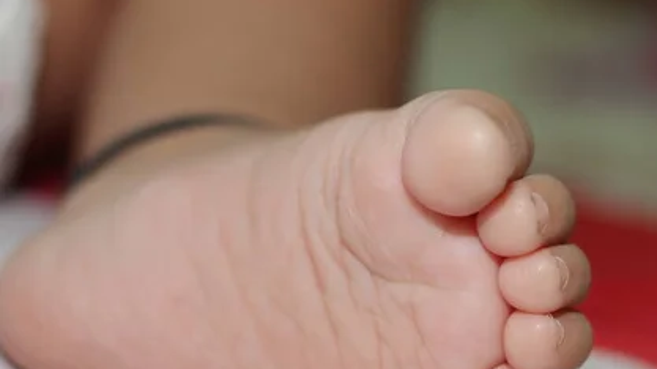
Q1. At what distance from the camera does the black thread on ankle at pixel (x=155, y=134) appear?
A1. 0.254 m or so.

